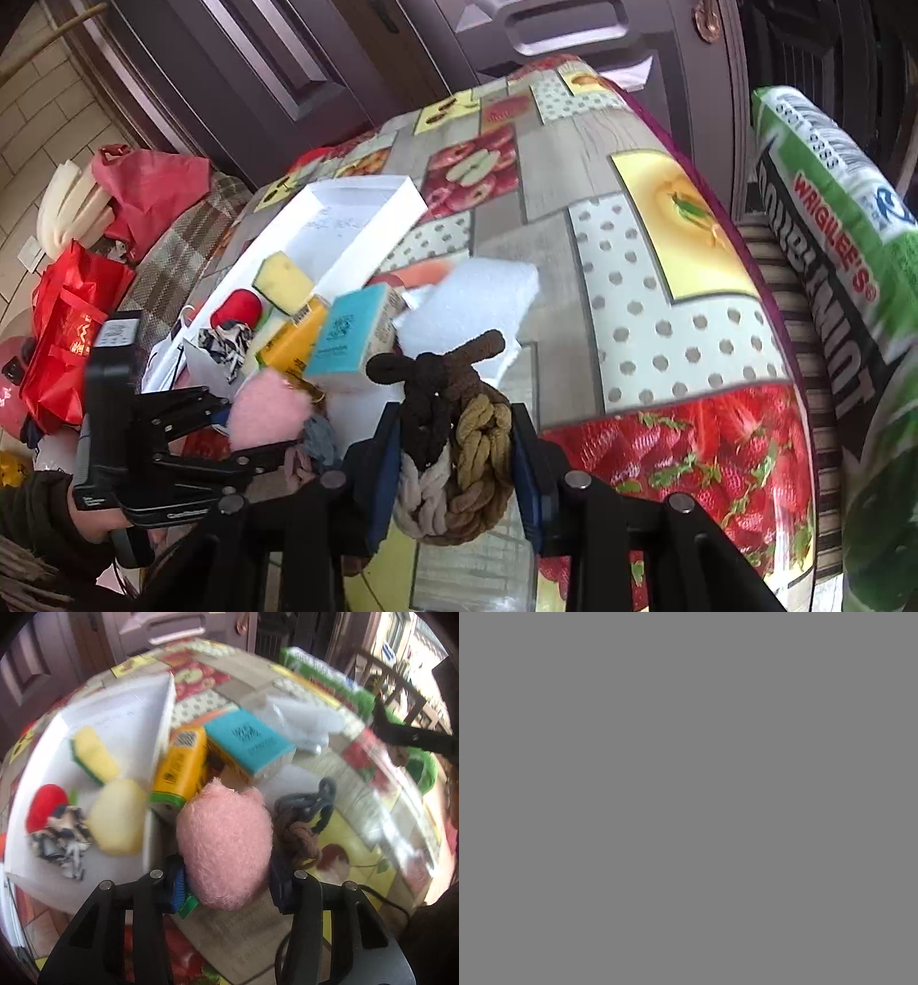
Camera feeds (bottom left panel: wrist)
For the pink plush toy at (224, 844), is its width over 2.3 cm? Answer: Yes.
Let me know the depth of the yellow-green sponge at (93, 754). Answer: 11.9 cm.
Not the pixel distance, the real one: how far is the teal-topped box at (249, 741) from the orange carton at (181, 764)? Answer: 5.6 cm.
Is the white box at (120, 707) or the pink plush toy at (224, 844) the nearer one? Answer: The pink plush toy.
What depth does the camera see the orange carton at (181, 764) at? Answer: 11.5 cm.
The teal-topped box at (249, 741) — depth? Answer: 13.1 cm.
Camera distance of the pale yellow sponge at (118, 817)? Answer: 12.2 cm.
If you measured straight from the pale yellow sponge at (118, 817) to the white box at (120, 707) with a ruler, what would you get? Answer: 22.1 cm.
